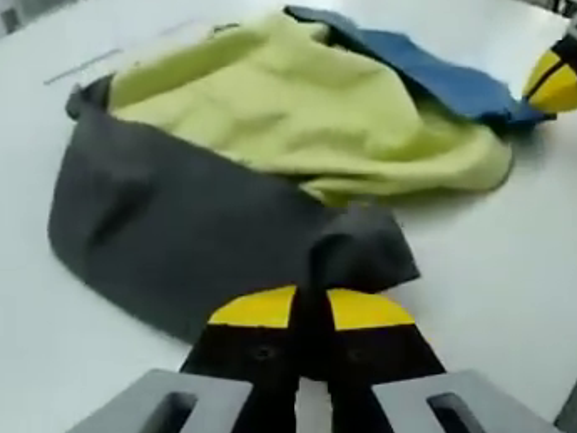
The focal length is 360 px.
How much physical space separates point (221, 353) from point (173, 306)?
96 millimetres

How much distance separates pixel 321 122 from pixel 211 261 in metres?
0.130

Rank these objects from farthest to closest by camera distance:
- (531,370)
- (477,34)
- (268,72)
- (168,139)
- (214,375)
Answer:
1. (477,34)
2. (268,72)
3. (168,139)
4. (531,370)
5. (214,375)

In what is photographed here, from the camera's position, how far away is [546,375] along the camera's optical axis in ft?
0.405

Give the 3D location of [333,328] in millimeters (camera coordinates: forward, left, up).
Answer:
(93, -12, -31)

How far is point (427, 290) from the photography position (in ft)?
0.537

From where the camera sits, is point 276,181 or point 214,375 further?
point 276,181

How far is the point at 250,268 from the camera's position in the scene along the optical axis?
6.79 inches

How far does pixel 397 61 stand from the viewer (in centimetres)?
30.6

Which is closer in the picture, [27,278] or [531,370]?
[531,370]

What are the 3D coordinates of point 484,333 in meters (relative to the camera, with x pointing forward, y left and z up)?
(0.144, -0.090, -0.060)

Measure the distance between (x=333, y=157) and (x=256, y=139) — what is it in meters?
0.068

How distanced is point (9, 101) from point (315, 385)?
19.61 inches

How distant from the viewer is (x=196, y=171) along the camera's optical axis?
8.42 inches

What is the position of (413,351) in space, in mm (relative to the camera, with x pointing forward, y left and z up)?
(78, -29, -34)

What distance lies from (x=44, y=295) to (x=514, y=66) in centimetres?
45.1

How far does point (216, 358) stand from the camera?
0.260 ft

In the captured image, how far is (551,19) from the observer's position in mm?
388

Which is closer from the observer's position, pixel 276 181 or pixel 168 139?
pixel 276 181

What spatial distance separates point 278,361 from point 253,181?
5.23 inches

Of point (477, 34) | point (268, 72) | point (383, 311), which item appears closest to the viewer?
point (383, 311)

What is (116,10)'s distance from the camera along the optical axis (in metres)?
0.581

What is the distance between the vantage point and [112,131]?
0.809 ft
